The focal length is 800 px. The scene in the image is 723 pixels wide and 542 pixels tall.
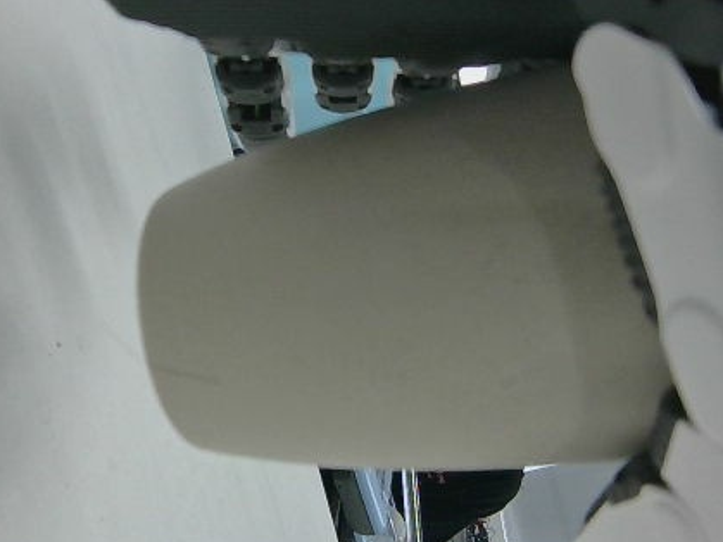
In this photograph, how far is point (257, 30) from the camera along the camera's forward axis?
9.5 centimetres

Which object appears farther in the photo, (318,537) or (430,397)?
(318,537)

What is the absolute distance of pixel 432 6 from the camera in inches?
3.48

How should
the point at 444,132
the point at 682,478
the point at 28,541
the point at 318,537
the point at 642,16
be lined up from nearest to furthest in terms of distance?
the point at 642,16 → the point at 682,478 → the point at 444,132 → the point at 28,541 → the point at 318,537

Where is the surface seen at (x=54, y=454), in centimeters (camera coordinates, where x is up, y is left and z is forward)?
(-5.4, 9.1, 23.5)

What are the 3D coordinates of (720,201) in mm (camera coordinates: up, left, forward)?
(7, -33, 75)

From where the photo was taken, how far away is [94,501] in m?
0.25

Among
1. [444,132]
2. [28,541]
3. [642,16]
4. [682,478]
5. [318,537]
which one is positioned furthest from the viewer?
[318,537]

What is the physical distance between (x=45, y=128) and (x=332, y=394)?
0.631ft

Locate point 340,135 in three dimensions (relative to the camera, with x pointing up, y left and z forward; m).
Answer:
(0.021, 0.003, 0.124)

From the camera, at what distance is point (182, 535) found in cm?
31.3

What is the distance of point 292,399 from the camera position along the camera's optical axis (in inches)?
4.71

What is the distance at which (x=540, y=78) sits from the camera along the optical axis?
111mm

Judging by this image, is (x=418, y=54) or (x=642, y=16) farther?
(x=418, y=54)

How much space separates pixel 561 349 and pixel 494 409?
13 mm

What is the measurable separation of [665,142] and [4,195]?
20.7 cm

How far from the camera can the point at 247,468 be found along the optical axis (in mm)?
407

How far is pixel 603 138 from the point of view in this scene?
0.273ft

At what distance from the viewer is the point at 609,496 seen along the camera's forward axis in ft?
0.35

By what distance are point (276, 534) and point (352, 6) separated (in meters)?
0.39

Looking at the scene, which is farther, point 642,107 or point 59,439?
point 59,439

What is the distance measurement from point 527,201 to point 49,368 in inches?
7.20

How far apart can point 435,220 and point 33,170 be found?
18.6cm
